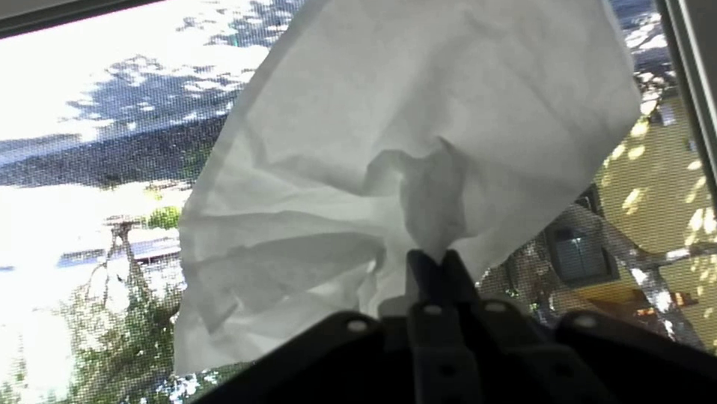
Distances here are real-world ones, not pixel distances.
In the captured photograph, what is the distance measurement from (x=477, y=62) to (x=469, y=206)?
0.138 feet

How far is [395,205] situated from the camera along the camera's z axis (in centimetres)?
16.9

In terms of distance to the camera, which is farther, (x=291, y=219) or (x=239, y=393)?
(x=291, y=219)

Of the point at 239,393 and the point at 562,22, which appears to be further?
the point at 562,22

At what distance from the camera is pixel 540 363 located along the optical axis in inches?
3.91

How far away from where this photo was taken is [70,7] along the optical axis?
259 mm

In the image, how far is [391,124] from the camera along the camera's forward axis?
0.165m

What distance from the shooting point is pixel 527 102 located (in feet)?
0.536

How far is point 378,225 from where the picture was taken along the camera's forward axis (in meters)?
0.171

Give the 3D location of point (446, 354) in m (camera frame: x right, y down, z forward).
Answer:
(0.016, 0.028, 0.102)

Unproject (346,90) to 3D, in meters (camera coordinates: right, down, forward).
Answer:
(-0.004, -0.034, 0.167)

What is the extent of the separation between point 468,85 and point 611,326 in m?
0.078

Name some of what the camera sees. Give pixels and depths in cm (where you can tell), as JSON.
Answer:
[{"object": "tissue", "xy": [424, 82], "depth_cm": 16.3}, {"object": "window", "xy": [72, 255]}]

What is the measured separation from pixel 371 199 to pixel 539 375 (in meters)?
0.085

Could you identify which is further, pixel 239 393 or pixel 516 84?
pixel 516 84

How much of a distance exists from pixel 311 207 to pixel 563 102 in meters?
0.082

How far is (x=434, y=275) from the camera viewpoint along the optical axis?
0.486 feet

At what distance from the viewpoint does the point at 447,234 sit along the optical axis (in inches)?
6.43
